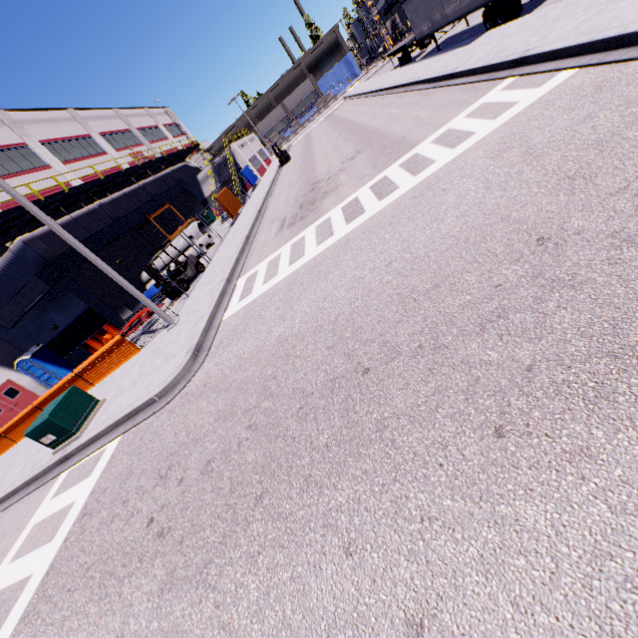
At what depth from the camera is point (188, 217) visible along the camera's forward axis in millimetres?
36438

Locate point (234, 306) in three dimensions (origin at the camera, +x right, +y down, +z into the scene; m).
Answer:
(-2.69, -0.40, 10.18)

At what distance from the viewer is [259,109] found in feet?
258

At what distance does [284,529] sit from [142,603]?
2.28m

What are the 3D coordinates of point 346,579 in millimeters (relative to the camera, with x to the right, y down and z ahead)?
(234, 2225, 2723)

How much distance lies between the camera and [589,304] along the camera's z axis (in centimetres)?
307

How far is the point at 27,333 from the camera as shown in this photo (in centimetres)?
2216

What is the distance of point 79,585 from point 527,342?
7.31 meters

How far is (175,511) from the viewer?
15.8ft

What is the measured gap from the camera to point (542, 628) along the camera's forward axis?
1889 mm

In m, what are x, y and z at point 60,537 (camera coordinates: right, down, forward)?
(-5.32, 4.50, 6.57)

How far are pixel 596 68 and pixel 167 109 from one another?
57.1m

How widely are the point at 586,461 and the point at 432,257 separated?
359 centimetres

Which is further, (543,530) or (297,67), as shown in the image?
(297,67)

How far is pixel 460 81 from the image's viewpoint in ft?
39.4

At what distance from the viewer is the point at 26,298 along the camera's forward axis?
19.1 meters

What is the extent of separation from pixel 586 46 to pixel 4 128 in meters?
31.8

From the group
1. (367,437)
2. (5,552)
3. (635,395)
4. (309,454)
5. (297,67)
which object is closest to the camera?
(635,395)

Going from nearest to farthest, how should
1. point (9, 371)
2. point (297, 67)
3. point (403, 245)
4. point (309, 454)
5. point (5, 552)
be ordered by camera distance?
1. point (309, 454)
2. point (403, 245)
3. point (5, 552)
4. point (9, 371)
5. point (297, 67)

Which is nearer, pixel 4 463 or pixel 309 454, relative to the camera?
pixel 309 454

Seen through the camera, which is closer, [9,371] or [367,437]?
[367,437]

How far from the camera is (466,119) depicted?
889cm

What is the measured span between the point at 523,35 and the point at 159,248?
2807 centimetres
